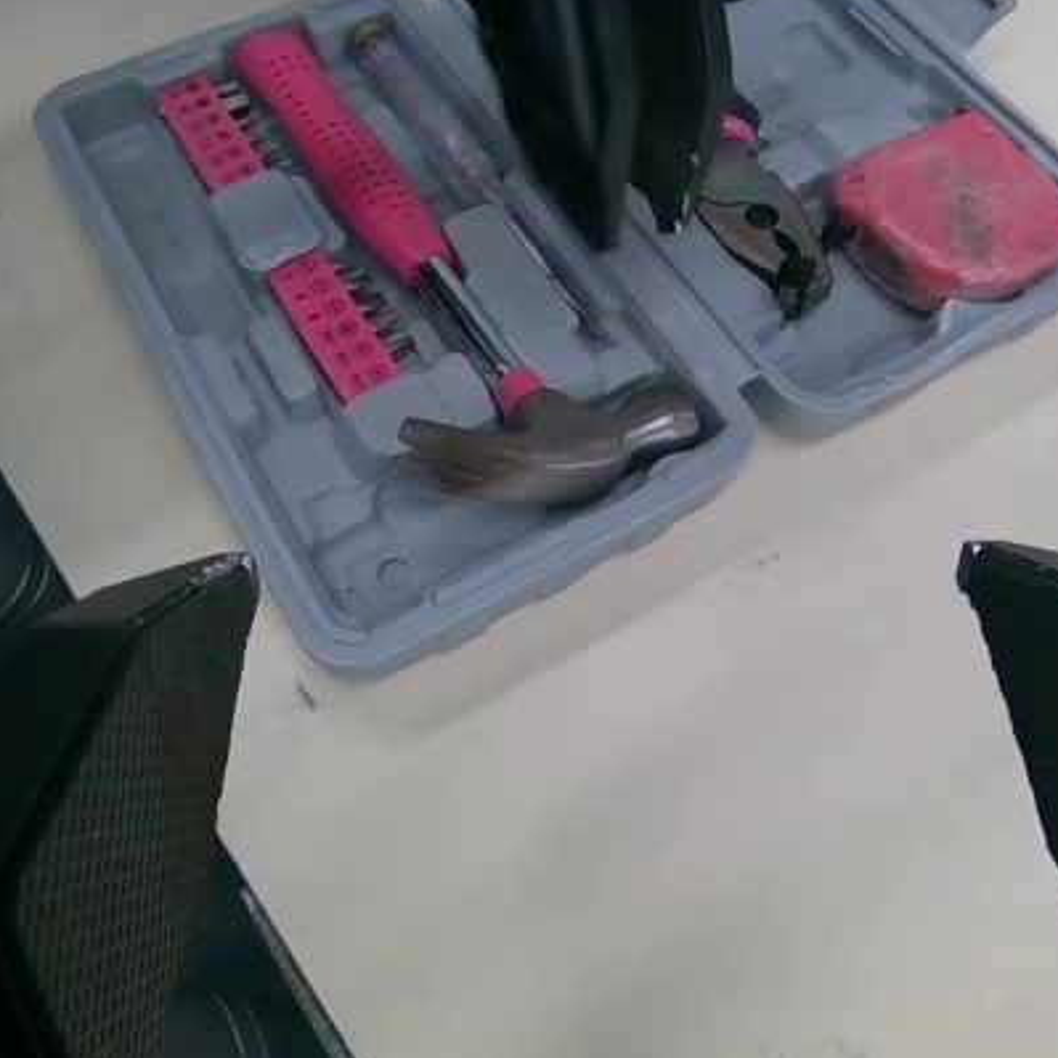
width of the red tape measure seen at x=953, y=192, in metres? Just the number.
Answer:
0.062
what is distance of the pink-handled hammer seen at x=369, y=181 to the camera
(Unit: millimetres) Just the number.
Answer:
292
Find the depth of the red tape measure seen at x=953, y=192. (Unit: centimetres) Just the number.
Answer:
28.8
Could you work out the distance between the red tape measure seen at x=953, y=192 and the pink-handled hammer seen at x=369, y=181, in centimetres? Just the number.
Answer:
16.3
